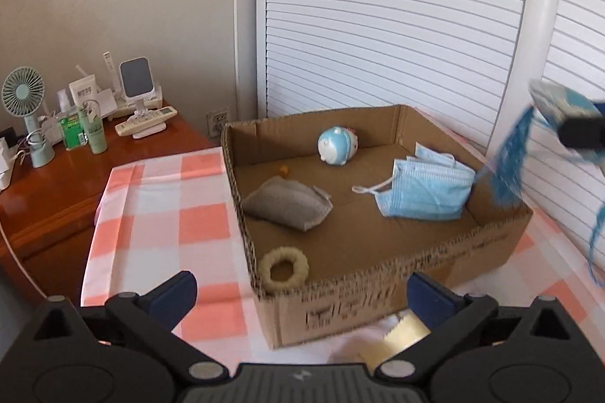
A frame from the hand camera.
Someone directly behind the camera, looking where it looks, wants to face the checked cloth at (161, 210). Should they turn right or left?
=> Left.
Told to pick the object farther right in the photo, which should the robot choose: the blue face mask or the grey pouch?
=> The blue face mask.
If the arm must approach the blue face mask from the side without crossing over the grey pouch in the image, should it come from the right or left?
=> Right.
